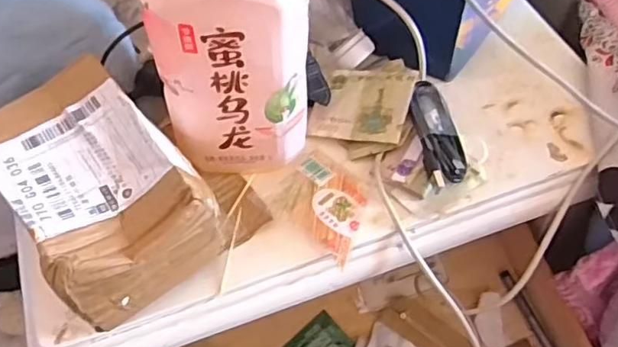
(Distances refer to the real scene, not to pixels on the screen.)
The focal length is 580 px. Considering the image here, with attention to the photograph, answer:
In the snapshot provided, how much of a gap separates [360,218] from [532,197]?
0.411 feet

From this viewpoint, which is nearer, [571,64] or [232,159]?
[232,159]

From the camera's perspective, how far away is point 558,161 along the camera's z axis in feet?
1.337

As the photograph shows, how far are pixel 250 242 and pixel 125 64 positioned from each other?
0.526 feet

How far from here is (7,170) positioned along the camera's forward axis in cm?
32.0

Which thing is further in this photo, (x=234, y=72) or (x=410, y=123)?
(x=410, y=123)

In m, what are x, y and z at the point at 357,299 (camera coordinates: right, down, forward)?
(0.046, 0.122, 0.556)

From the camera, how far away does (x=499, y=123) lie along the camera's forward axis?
1.418 feet

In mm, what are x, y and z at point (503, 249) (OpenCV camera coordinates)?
(185, 73, 550)

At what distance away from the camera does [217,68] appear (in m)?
0.317

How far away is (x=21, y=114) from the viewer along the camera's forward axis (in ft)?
1.120

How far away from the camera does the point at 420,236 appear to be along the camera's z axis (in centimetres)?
38.4

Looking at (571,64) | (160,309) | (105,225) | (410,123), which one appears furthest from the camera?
(571,64)

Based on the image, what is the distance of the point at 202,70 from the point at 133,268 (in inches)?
4.50

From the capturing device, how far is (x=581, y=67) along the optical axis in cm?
45.1

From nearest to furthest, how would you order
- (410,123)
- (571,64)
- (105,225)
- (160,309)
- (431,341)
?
(105,225), (160,309), (410,123), (571,64), (431,341)

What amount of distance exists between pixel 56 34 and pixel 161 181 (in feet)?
0.477

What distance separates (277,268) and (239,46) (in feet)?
0.469

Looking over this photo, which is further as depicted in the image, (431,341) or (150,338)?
(431,341)

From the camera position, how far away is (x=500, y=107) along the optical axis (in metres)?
0.440

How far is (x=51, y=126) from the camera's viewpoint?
0.338 metres

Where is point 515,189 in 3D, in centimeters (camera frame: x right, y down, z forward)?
(14.2, 1.1, 39.9)

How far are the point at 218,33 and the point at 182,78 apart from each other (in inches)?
1.64
